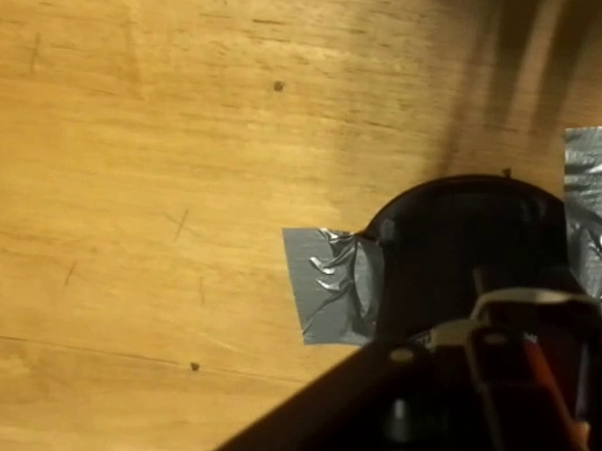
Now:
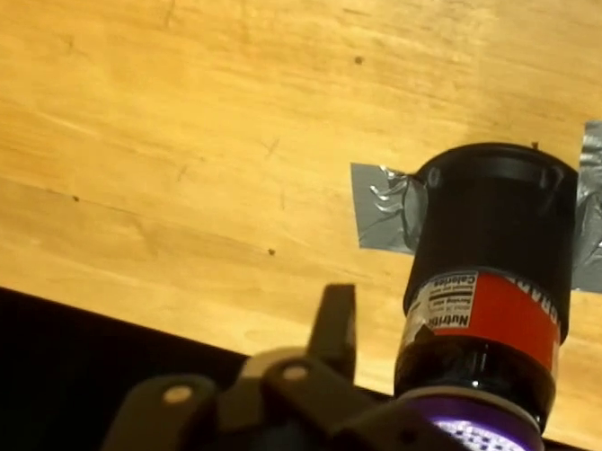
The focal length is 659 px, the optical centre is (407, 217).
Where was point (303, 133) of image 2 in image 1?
[218, 196]
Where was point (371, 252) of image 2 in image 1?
[320, 349]
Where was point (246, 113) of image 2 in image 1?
[145, 179]
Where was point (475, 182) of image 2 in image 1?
[440, 226]
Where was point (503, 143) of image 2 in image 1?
[468, 175]
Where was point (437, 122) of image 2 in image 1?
[384, 158]
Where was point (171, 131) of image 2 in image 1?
[52, 217]
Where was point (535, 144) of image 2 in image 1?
[506, 171]
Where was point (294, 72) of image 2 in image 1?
[199, 114]
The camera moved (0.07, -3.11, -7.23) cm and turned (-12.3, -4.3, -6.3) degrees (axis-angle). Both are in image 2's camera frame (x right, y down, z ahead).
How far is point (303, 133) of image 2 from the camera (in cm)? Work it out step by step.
Match in image 1: (218, 196)
Lens distortion: small
Without the rotation = (218, 196) rotated by (12.3, 4.3, 6.3) degrees = (277, 35)
Shift in y = 35 − 133 = -98 px
Pixels from centre = 35 − 217 = -182 px
Depth = (focal length × move down − pixels from centre × move ahead) ÷ shift = (659 × (-3.11) − (-182) × (-7.23)) ÷ (-98) = (-2049.49 − 1315.86) ÷ (-98) = -3365.35 ÷ (-98) = 34.3 cm
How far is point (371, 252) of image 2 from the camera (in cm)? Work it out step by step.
Match in image 1: (320, 349)
Lens distortion: small
Without the rotation = (320, 349) rotated by (12.3, 4.3, 6.3) degrees = (365, 198)
Shift in y = 198 − 252 = -54 px
Pixels from centre = 198 − 217 = -19 px
Depth = (focal length × move down − pixels from centre × move ahead) ÷ shift = (659 × (-3.11) − (-19) × (-7.23)) ÷ (-54) = (-2049.49 − 137.37) ÷ (-54) = -2186.86 ÷ (-54) = 40.5 cm
